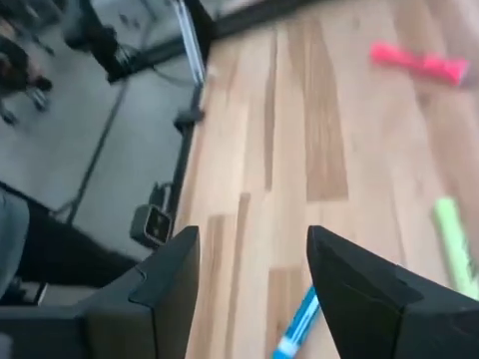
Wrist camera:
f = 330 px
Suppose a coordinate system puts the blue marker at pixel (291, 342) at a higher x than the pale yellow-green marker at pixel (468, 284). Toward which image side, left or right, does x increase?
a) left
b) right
a)
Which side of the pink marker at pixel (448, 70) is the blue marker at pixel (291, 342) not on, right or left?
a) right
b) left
a)
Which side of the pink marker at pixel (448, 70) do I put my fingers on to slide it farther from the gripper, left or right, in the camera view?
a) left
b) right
a)
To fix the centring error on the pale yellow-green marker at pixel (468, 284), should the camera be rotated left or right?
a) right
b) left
a)
